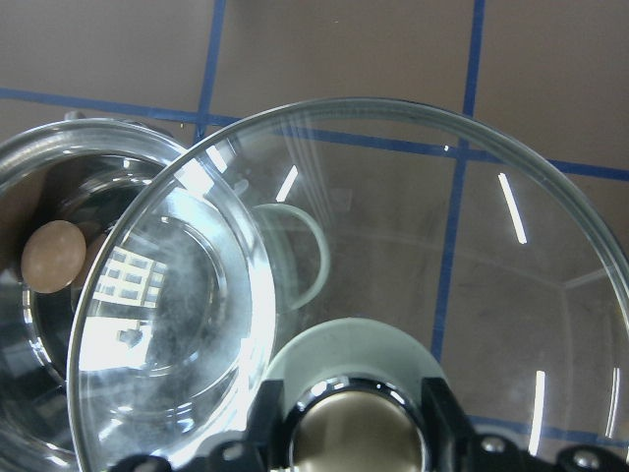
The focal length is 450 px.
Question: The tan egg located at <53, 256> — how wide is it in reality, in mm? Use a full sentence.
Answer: The true width of the tan egg located at <53, 256> is 55 mm.

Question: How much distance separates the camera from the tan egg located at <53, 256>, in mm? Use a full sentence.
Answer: The tan egg located at <53, 256> is at a depth of 353 mm.

